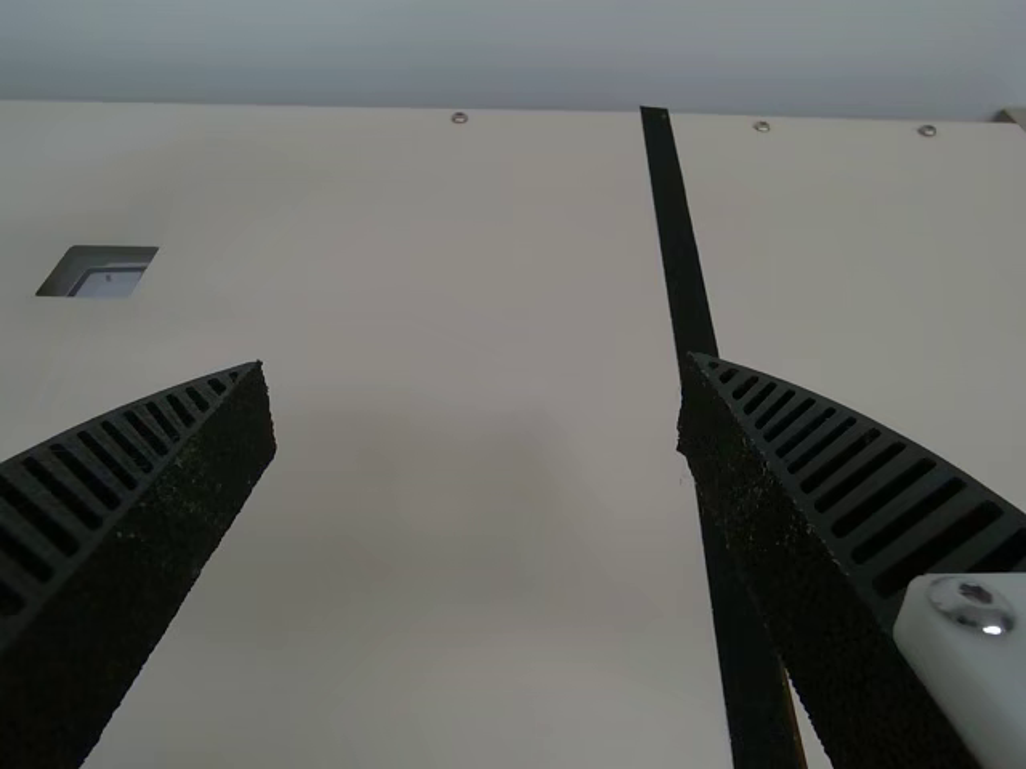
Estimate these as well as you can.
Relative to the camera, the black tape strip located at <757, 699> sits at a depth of 25.1 centimetres.
